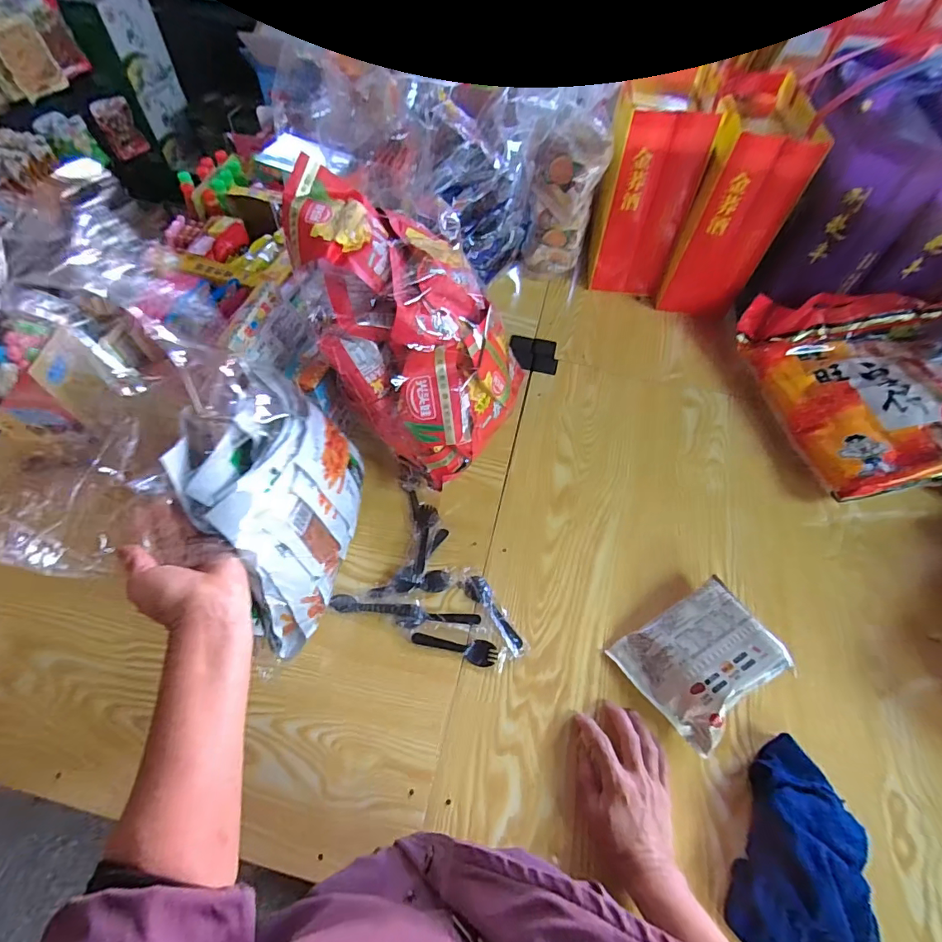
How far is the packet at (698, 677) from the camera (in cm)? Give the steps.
Endpoints: (612, 643), (716, 747)
Actual span ≈ 18.1 cm
Apparent span = √((716 - 612)² + (747 - 643)²) = 147 px
Focal length ≈ 470 px
Depth = focal length × actual span / apparent span = 470 × 18.1 / 147 = 57.9 cm
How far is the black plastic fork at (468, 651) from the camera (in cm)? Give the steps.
Endpoints: (413, 632), (497, 661)
Actual span ≈ 11.4 cm
Apparent span = √((497 - 413)² + (661 - 632)²) = 89 px
Depth = focal length × actual span / apparent span = 470 × 11.4 / 89 = 60.2 cm
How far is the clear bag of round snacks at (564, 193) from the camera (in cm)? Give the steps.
Endpoints: (595, 86), (535, 276)
Actual span ≈ 37.1 cm
Apparent span = √((595 - 535)² + (276 - 86)²) = 199 px
Depth = focal length × actual span / apparent span = 470 × 37.1 / 199 = 87.6 cm
